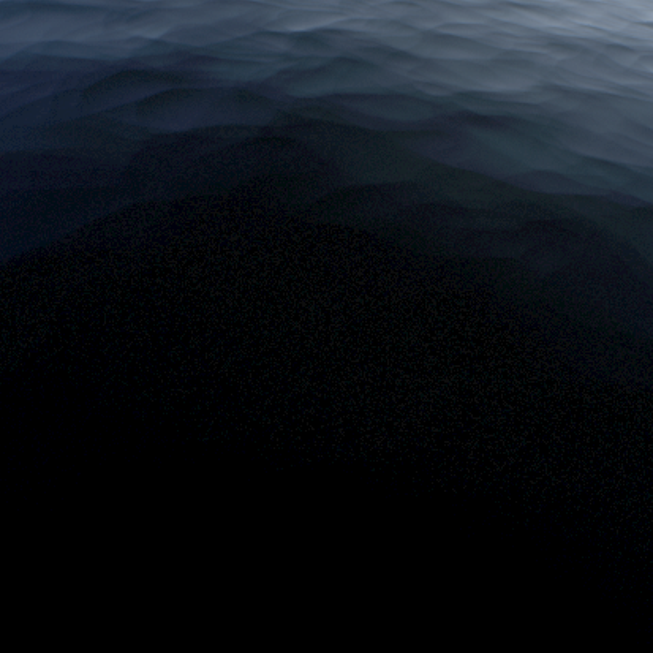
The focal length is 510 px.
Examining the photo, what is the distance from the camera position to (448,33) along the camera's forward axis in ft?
92.1

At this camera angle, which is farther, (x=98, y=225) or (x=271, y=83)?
(x=271, y=83)

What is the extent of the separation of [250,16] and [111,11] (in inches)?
254

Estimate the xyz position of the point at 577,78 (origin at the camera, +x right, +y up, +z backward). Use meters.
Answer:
(13.57, 13.44, -25.44)

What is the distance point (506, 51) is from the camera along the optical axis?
27.1m

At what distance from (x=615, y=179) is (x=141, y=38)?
2100 centimetres

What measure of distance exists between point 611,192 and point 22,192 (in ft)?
63.0

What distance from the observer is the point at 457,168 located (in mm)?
18026

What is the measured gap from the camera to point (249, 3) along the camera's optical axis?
91.4ft

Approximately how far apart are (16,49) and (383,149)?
14.9 meters

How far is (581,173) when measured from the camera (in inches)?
728

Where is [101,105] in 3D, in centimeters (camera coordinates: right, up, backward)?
(-776, 787, -1889)

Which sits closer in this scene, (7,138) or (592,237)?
(592,237)

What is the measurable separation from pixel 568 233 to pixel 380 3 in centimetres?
2274

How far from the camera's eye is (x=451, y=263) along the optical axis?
14.4m

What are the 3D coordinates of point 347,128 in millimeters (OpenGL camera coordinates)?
(882, 7635, -19309)

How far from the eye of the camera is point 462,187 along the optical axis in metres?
17.2

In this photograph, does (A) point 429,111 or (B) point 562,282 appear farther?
(A) point 429,111

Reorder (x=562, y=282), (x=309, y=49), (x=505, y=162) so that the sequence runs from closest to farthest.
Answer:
(x=562, y=282)
(x=505, y=162)
(x=309, y=49)

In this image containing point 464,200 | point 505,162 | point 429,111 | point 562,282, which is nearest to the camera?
point 562,282

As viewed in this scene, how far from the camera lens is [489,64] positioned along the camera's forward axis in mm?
25561

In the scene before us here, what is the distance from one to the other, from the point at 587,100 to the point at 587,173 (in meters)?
7.77

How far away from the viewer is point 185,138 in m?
17.8
